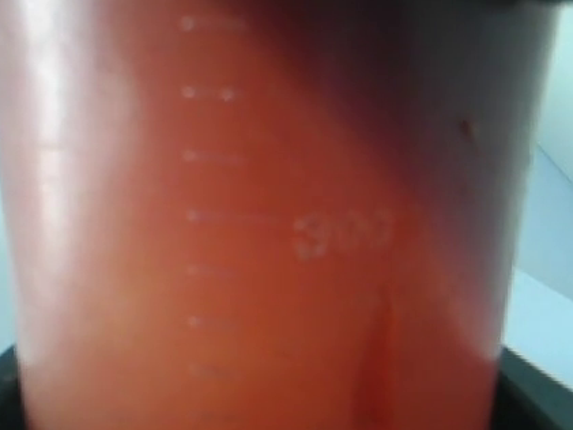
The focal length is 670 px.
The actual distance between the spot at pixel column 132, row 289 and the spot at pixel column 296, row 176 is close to 2 centimetres.
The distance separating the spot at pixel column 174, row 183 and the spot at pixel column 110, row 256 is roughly 1 centimetre.
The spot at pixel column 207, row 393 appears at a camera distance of 7 centimetres.
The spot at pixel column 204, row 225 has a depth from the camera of 6 centimetres.
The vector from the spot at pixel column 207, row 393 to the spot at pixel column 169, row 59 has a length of 3 centimetres.
